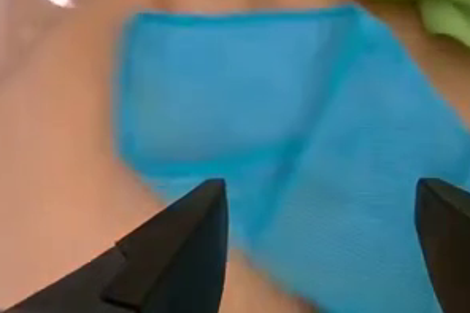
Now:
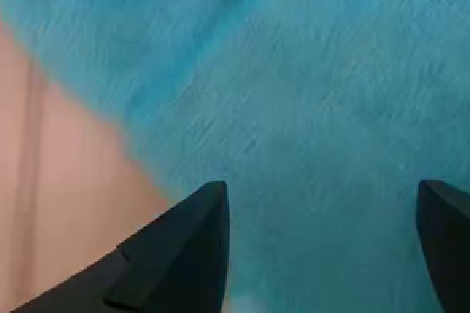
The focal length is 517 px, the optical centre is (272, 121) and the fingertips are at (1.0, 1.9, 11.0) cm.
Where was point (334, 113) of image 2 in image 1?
[355, 214]
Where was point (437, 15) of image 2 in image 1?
[395, 150]
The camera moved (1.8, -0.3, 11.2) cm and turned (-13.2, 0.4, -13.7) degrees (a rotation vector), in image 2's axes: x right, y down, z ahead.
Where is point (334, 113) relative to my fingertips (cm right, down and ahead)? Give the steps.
In image 1: (355, 214)
Lens distortion: small
With the camera's turn undone = (355, 214) rotated by (13.2, -0.4, 13.7) degrees = (340, 111)
Parallax in x = 340 - 334 = 6 px, too small to triangulate
Estimated depth: about 14.3 cm
Right of the camera = (x - centre x) * depth / focal length = (334 - 272) * 14.3 / 517 = 1.7 cm
Down from the camera = (y - centre y) * depth / focal length = (113 - 121) * 14.3 / 517 = -0.2 cm
From the fingertips = (right, down, depth) - fingertips = (1.7, -0.2, 14.3) - (1.0, 1.9, 11.0) = (0.7, -2.1, 3.3) cm
If I closed now, would that point be between the fingertips? no
